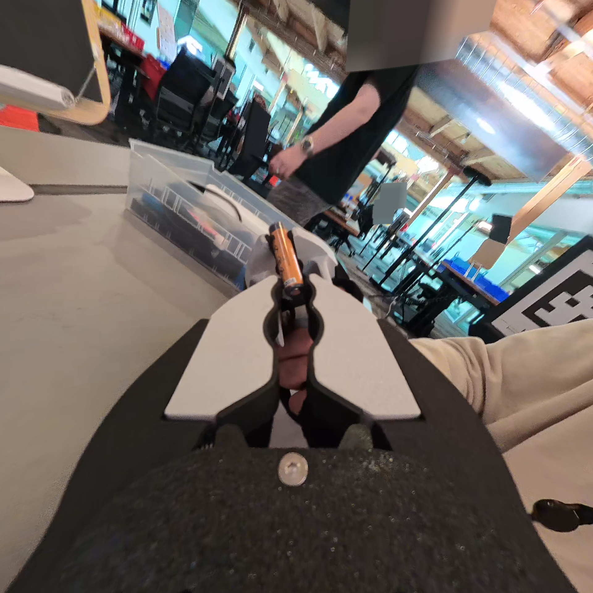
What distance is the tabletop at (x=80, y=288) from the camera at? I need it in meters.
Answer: 0.249
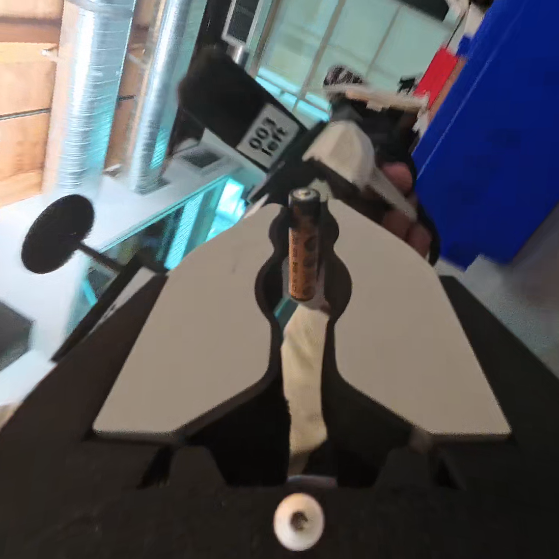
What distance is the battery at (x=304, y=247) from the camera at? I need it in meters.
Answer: 0.137
